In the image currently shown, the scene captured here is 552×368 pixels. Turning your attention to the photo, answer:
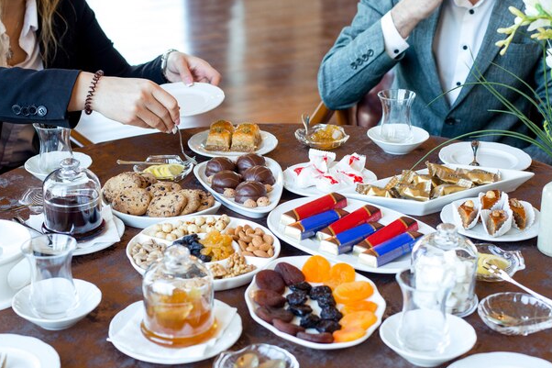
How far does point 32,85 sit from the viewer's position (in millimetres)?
1904

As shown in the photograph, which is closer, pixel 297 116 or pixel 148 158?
pixel 148 158

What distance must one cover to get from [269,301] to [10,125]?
1.43 meters

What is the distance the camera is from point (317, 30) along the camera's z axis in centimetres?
705

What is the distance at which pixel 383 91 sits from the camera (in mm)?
2104

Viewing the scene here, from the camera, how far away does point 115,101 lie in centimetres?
185

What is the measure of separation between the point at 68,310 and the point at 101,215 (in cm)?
36

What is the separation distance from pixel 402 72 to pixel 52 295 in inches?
66.0

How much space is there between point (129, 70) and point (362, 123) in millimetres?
996

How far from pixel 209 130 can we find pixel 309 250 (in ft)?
2.70

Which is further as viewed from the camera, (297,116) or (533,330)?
(297,116)

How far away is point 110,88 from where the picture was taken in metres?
1.86

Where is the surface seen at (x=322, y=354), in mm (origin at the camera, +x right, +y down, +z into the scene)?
(75, 277, 1216)

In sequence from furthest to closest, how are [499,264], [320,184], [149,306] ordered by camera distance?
[320,184] → [499,264] → [149,306]

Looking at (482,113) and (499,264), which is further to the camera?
(482,113)

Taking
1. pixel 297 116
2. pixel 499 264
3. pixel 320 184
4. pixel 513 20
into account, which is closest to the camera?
pixel 499 264

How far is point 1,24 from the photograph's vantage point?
2.25 m

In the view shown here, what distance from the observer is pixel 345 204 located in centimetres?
172

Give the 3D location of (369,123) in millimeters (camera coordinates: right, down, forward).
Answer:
(382, -246, 3045)

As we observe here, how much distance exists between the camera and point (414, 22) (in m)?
2.39

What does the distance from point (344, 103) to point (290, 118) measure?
2072 millimetres

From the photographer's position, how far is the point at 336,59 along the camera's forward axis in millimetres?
2571

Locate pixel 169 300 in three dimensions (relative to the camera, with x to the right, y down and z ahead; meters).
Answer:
(-0.17, 0.19, 1.21)
